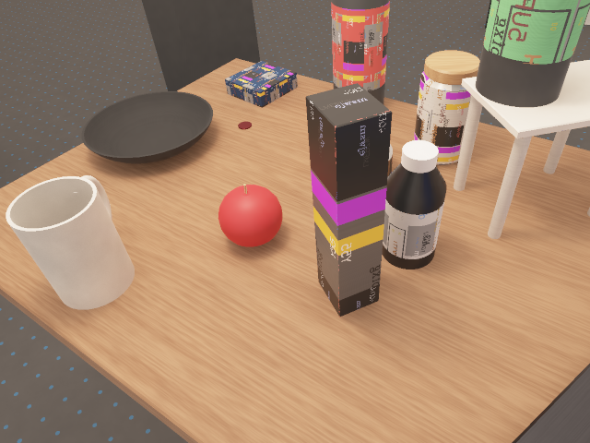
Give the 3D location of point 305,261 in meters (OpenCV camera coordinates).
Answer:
(0.011, 0.041, 0.461)

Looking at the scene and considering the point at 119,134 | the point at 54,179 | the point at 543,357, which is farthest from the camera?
the point at 119,134

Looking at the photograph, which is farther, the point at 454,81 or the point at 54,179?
the point at 454,81

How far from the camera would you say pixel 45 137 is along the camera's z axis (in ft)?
6.908

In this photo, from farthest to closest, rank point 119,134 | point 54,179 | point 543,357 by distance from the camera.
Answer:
point 119,134 > point 54,179 > point 543,357

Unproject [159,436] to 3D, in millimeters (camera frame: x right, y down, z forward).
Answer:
(-309, 493, 1066)

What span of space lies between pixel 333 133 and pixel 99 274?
263mm

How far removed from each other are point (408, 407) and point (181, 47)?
173.0 cm

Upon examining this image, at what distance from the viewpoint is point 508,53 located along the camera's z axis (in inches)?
14.67

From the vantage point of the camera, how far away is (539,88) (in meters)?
0.381

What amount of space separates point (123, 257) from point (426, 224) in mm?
286

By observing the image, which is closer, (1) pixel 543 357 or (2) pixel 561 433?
(2) pixel 561 433

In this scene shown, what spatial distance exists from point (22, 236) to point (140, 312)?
117 mm

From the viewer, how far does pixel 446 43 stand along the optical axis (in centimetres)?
258.0

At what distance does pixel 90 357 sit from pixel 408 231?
299 millimetres

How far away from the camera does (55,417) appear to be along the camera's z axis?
1.124m

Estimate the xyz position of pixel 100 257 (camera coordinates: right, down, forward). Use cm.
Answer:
(-17.2, 3.2, 41.3)

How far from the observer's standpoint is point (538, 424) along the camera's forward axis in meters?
0.312

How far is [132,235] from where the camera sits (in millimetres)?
511

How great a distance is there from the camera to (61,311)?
0.441 meters

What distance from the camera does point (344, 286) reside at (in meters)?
0.381

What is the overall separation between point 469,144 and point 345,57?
22.4 centimetres
